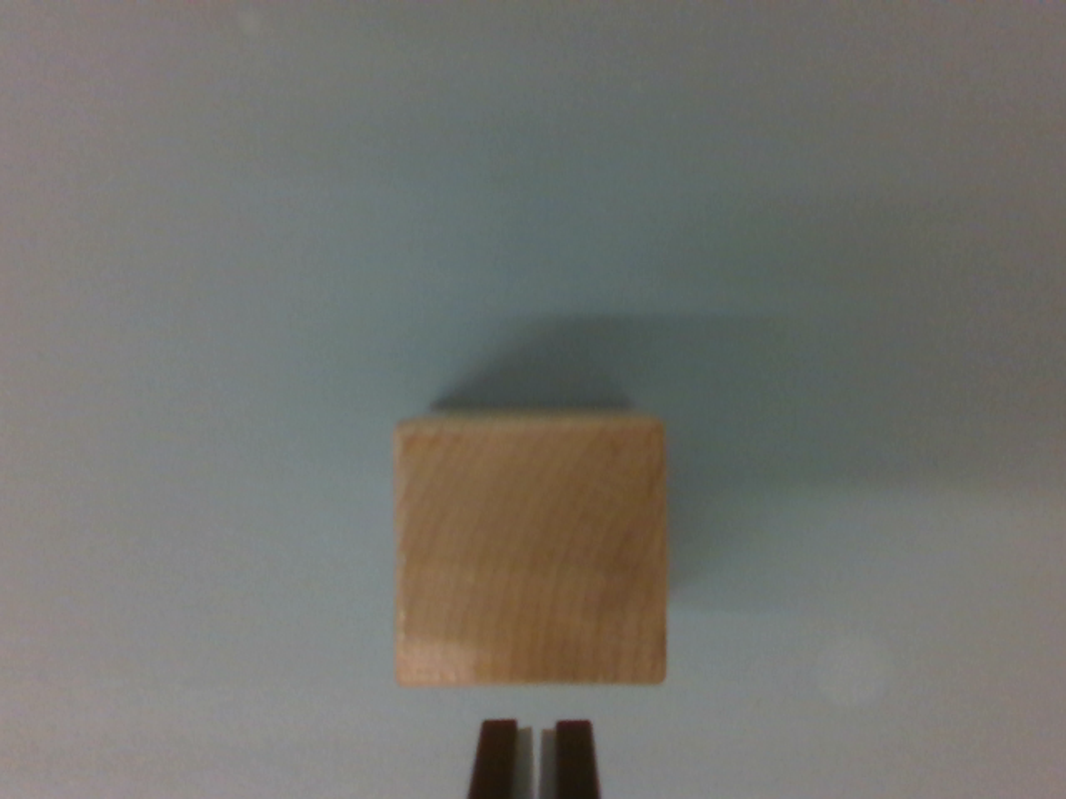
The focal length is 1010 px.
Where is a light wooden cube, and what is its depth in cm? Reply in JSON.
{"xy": [530, 515], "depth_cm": 16.2}
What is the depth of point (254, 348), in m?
0.204
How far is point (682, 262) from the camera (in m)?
0.205
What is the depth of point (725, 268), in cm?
20.5
